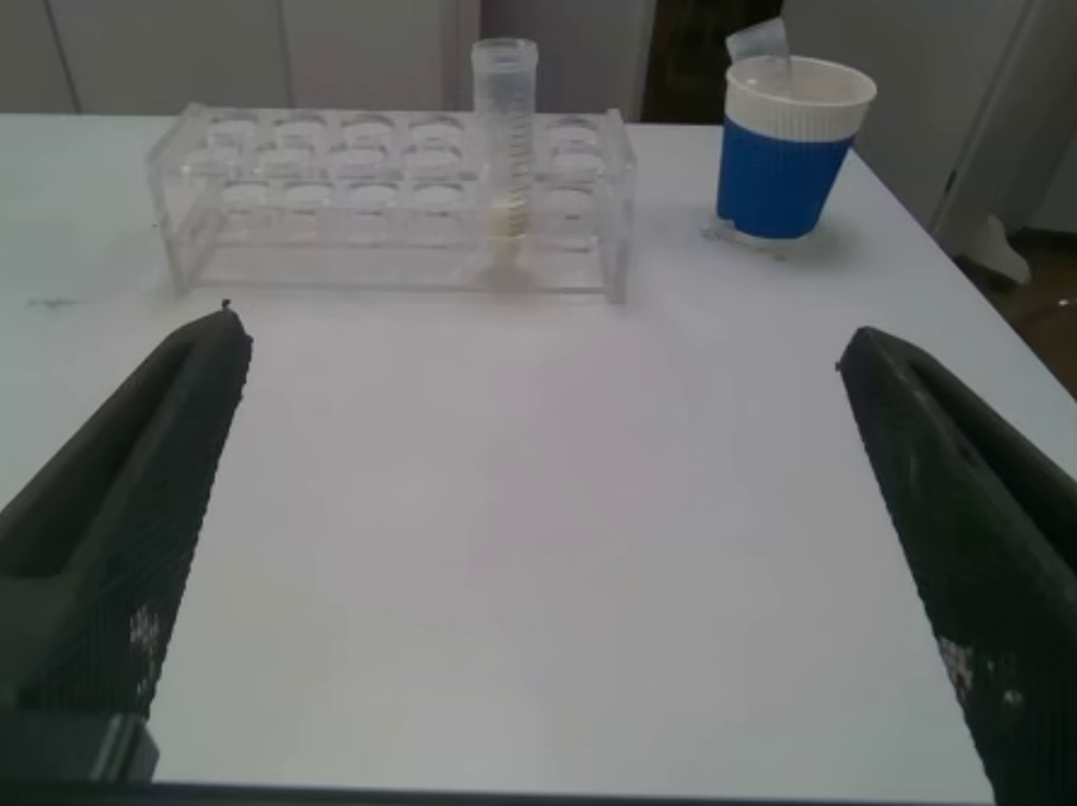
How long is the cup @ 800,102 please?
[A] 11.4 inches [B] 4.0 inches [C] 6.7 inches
B

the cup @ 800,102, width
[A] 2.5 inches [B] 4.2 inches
A

